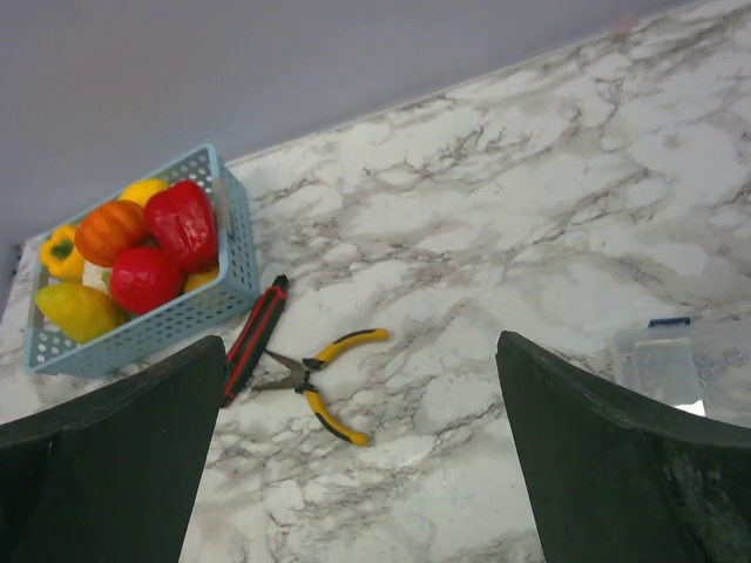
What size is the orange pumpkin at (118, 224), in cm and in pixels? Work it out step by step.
True span ~ 7.8 cm
Opposite edges: (82, 254), (140, 207)
Span in pixels = sqrt((140 - 82)**2 + (254 - 207)**2) = 75 px
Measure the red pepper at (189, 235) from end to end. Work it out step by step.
True span ~ 9.4 cm
Opposite edges: (166, 190), (208, 270)
Span in pixels = sqrt((208 - 166)**2 + (270 - 190)**2) = 90 px
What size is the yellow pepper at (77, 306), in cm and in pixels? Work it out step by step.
True span ~ 7.1 cm
Opposite edges: (55, 284), (104, 333)
Span in pixels = sqrt((104 - 55)**2 + (333 - 284)**2) = 69 px
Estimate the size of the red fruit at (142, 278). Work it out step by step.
True span ~ 7.2 cm
Opposite edges: (115, 299), (170, 259)
Span in pixels = sqrt((170 - 115)**2 + (299 - 259)**2) = 68 px
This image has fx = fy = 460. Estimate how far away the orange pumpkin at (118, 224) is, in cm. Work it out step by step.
Depth = focal length * true span / span in pixels = 460 * 7.8 / 75 = 47.8 cm
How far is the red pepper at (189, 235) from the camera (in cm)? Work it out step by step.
Depth = focal length * true span / span in pixels = 460 * 9.4 / 90 = 48.0 cm
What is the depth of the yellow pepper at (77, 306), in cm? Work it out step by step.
Depth = focal length * true span / span in pixels = 460 * 7.1 / 69 = 47.3 cm
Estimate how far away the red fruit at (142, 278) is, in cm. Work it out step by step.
Depth = focal length * true span / span in pixels = 460 * 7.2 / 68 = 48.7 cm
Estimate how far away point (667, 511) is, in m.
0.062
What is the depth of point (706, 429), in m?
0.070
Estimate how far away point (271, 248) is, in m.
0.577
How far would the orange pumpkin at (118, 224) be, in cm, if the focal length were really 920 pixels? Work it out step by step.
Depth = focal length * true span / span in pixels = 920 * 7.8 / 75 = 95.7 cm
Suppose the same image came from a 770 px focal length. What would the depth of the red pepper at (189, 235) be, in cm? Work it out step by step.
Depth = focal length * true span / span in pixels = 770 * 9.4 / 90 = 80.4 cm
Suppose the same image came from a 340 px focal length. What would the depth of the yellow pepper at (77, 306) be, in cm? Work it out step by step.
Depth = focal length * true span / span in pixels = 340 * 7.1 / 69 = 35.0 cm
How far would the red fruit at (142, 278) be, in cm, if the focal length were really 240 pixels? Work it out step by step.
Depth = focal length * true span / span in pixels = 240 * 7.2 / 68 = 25.4 cm
